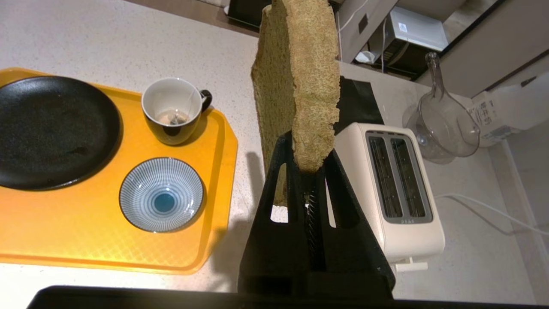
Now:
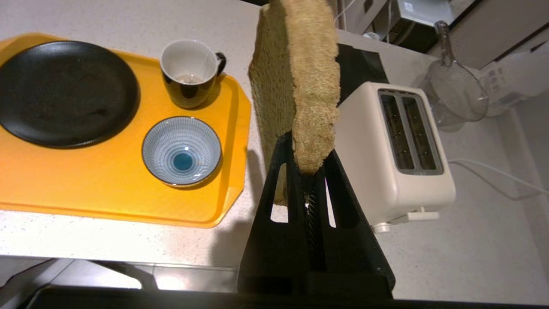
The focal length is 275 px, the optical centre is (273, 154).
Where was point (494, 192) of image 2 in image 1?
[487, 226]
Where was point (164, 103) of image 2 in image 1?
[147, 139]
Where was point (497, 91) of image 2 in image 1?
[488, 124]
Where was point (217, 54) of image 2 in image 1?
[202, 92]
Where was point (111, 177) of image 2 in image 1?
[87, 221]
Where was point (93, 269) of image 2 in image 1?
out of view
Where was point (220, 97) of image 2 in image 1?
[206, 132]
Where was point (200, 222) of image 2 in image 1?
[181, 267]
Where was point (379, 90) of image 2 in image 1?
[367, 132]
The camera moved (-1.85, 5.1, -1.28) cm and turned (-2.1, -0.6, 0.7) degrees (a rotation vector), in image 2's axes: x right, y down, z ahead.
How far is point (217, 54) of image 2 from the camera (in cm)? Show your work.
Match in image 1: (202, 92)
Lens distortion: small
Corrected for the turn = (202, 92) rotated by (2.1, 0.6, -0.7) degrees = (204, 82)
Disparity in y = 82 - 54 = 28 px
Pixels from centre = 82 - 154 = -72 px
Depth = (focal length * move down - pixels from centre * move ahead) / disparity = (275 * 5.1 - (-72) * (-1.28)) / 28 = (1402.5 - 92.16) / 28 = 1310.34 / 28 = 46.8 cm
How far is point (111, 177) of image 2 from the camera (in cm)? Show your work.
Match in image 1: (87, 221)
Lens distortion: small
Corrected for the turn = (87, 221) rotated by (2.1, 0.6, -0.7) degrees = (93, 212)
Disparity in y = 212 - 177 = 35 px
Pixels from centre = 212 - 154 = 58 px
Depth = (focal length * move down - pixels from centre * move ahead) / disparity = (275 * 5.1 - 58 * (-1.28)) / 35 = (1402.5 - (-74.24)) / 35 = 1476.74 / 35 = 42.2 cm
